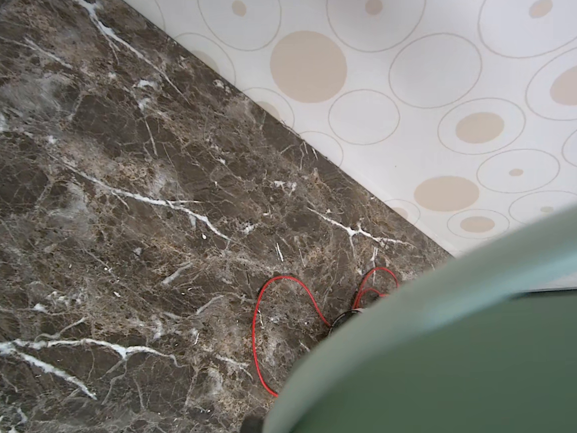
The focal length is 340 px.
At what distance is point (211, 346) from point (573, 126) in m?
0.523

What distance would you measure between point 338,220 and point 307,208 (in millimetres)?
67

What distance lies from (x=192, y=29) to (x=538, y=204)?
59.9cm

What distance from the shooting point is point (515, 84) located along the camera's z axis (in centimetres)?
42.7

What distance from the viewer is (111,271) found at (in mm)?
354

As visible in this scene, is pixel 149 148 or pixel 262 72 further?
pixel 262 72

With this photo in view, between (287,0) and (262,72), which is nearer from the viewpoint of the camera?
(287,0)

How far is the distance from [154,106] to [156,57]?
65 mm

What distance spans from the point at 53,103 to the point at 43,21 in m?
0.089

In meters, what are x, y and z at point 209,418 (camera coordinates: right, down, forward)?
(-0.094, 0.223, 0.378)

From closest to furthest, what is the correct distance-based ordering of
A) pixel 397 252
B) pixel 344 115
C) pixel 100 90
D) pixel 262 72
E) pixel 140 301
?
pixel 140 301, pixel 100 90, pixel 262 72, pixel 344 115, pixel 397 252

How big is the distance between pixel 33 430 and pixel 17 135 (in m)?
0.267

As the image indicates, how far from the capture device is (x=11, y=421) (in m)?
0.276

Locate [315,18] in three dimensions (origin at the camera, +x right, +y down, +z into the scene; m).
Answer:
(0.030, -0.215, 0.416)

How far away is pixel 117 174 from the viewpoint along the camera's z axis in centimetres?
38.3

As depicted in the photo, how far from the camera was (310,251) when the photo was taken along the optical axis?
0.530 meters

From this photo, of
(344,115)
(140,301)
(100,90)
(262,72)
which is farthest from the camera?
(344,115)

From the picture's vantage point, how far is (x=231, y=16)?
43.3 cm

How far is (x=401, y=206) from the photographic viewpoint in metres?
0.683

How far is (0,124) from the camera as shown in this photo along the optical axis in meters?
0.326

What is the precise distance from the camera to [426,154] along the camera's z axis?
558 mm

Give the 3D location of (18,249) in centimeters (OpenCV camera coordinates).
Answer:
(-26.0, 3.0, 31.0)

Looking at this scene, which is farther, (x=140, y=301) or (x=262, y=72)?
(x=262, y=72)
